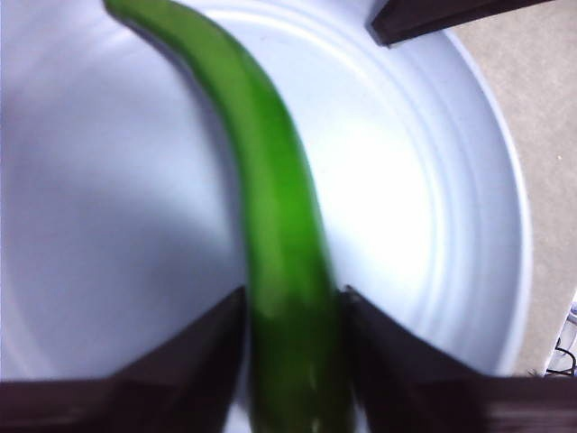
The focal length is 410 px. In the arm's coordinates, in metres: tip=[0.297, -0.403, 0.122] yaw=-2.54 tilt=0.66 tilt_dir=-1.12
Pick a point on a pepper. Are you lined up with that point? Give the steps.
Pepper: pixel (279, 225)
Spot straight below the gripper: (294, 299)
Offset right in the image ≈ -0.007 m
Offset up in the image ≈ 0.020 m
Image right, in the arm's axes = (cos(yaw), sin(yaw)) = (cos(-2.54), sin(-2.54)) = (-0.824, -0.566)
Image up, in the arm's axes = (-sin(yaw), cos(yaw)) = (0.566, -0.824)
Move = offset right · image right + offset up · image up = -0.007 · (-0.824, -0.566) + 0.020 · (0.566, -0.824) = (0.017, -0.013) m
Target = tip + move = (0.297, -0.403) + (0.017, -0.013) = (0.314, -0.416) m
Length of the move = √(0.017² + (-0.013)²) = 0.021 m
Lined up (within 0.02 m)? 0.021 ≥ 0.02, so no
